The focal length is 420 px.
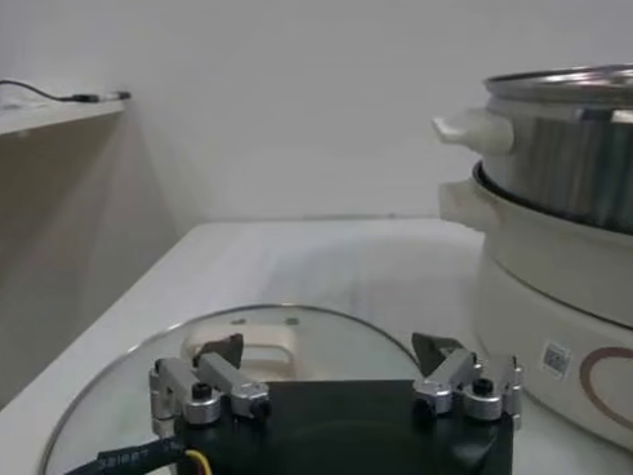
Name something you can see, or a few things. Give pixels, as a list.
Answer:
- glass lid (137, 389)

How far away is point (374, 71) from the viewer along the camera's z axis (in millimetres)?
611

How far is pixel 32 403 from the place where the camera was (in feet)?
1.106

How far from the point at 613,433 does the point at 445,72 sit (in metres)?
0.491

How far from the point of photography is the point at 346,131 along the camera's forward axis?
648 mm

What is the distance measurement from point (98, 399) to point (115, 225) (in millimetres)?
473

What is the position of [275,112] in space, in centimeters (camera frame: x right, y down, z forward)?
(-6.3, -19.0, 64.8)

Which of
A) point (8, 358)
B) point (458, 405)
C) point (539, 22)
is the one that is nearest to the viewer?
point (458, 405)

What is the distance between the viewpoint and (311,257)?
0.570 meters

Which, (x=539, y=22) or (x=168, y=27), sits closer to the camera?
(x=539, y=22)

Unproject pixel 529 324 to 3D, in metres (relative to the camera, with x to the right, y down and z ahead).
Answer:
(0.146, 0.060, 0.291)

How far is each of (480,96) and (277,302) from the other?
1.357 ft

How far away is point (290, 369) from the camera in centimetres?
29.5

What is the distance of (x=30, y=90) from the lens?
593mm

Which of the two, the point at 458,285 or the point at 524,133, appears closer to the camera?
the point at 524,133

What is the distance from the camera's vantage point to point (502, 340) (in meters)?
0.325

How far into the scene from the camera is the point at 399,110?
628mm

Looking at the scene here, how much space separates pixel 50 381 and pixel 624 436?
1.415 feet
